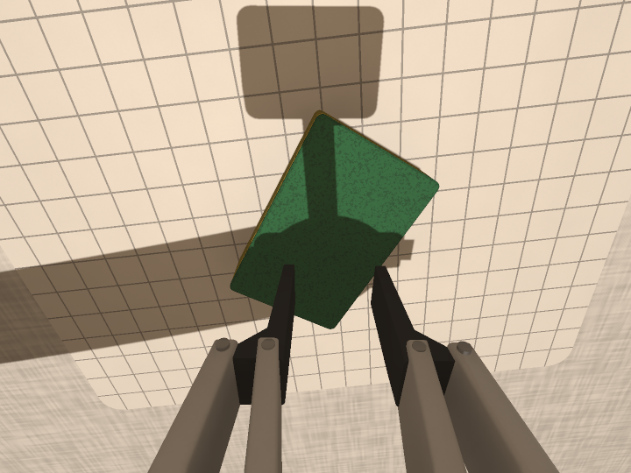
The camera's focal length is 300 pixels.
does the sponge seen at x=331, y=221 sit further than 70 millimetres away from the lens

Yes.

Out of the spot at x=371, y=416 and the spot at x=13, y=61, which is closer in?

The spot at x=13, y=61.

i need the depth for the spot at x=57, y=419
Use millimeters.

Approx. 270 millimetres.

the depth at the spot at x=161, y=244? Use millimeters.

Approx. 197 millimetres.

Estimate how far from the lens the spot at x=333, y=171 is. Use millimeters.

Approx. 147 millimetres.

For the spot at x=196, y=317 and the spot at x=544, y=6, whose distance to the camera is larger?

The spot at x=196, y=317.

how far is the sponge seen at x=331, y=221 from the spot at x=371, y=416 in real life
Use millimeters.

Approx. 222 millimetres.

